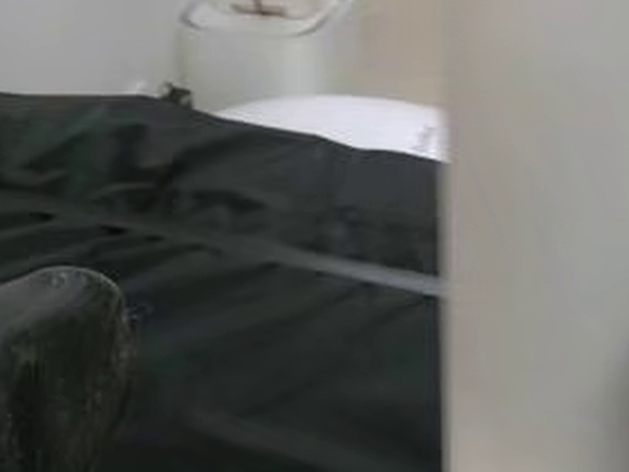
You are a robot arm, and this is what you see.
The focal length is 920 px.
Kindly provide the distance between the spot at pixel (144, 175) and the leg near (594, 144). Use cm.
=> Roughly 56.8 cm.
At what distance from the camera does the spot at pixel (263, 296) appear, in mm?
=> Roughly 537 mm.
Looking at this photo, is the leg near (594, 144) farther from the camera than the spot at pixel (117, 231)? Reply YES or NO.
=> NO.
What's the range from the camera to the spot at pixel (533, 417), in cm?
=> Roughly 10.5 cm.
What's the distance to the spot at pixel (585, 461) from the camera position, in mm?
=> Roughly 105 mm.
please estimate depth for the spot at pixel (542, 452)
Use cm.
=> Roughly 10.7 cm.
